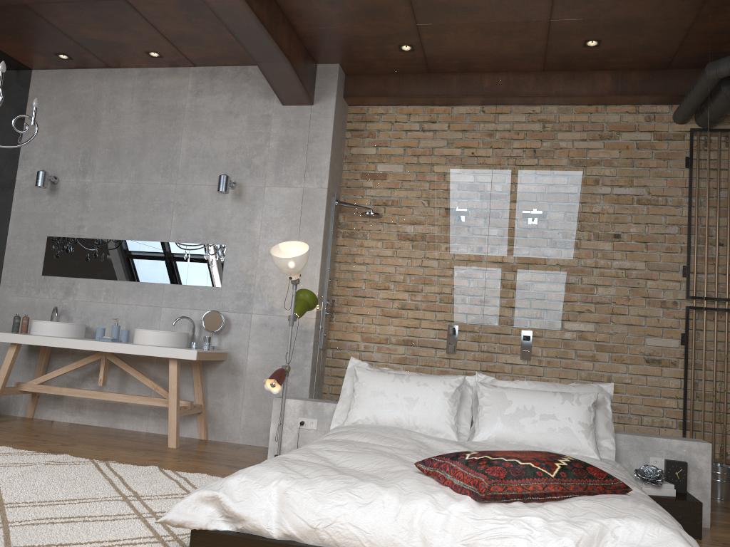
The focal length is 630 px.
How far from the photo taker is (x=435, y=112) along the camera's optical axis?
185 inches

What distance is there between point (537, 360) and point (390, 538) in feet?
7.95

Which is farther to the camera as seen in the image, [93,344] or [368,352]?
[93,344]

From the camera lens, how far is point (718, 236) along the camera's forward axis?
5059mm

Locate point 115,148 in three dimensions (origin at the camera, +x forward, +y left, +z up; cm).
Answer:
(598, 236, 118)

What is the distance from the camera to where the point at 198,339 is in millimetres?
5544

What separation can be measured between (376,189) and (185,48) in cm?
229

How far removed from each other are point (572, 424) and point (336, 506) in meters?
1.89

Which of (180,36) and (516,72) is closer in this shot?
(516,72)

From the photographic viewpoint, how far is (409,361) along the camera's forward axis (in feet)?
14.7

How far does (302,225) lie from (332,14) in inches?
63.2

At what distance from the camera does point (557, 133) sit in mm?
4474

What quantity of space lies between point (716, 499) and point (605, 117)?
291cm

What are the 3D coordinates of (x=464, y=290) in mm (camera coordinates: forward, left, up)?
(4470, -703, -124)

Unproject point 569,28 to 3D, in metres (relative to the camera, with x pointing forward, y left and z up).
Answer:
(4.55, -1.47, 1.77)

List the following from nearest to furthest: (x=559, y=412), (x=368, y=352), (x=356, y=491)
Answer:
(x=356, y=491), (x=559, y=412), (x=368, y=352)

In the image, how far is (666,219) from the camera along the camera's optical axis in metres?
4.24

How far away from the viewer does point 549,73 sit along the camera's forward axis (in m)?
4.54

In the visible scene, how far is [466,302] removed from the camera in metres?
4.46

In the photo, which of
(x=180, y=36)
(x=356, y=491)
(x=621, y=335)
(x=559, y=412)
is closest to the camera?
(x=356, y=491)

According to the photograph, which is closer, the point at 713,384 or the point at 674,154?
the point at 674,154

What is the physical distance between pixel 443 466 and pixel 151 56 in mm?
4848

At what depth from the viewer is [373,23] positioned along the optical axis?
485 centimetres
